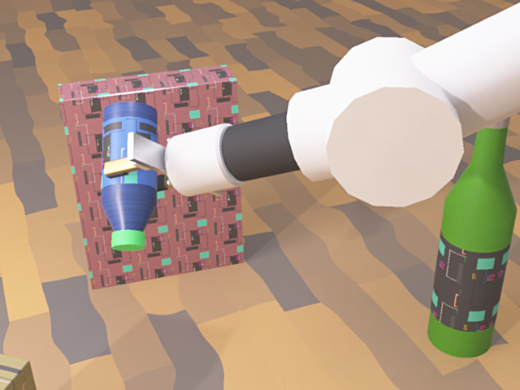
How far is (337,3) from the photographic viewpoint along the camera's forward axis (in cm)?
212.6

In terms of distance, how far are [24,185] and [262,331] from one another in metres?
0.548

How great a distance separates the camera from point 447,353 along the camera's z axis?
84.5 cm

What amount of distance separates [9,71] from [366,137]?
1369mm

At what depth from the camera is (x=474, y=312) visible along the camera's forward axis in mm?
805

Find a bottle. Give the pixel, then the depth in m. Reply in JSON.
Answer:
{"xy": [474, 250], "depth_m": 0.765}

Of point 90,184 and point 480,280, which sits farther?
point 90,184

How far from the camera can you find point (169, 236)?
3.131ft

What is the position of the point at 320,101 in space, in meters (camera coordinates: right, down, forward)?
(0.046, -0.072, 0.549)

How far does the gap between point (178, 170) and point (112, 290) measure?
397 mm

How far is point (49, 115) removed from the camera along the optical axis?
1.460 meters

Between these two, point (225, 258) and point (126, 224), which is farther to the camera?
point (225, 258)

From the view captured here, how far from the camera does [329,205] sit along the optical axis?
1.141 meters

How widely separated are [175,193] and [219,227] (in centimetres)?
8.4

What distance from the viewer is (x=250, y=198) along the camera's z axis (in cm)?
116.2

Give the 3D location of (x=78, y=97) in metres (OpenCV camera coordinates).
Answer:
(-0.210, -0.113, 0.833)

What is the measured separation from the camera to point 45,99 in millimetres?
1533

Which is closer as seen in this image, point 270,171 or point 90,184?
point 270,171
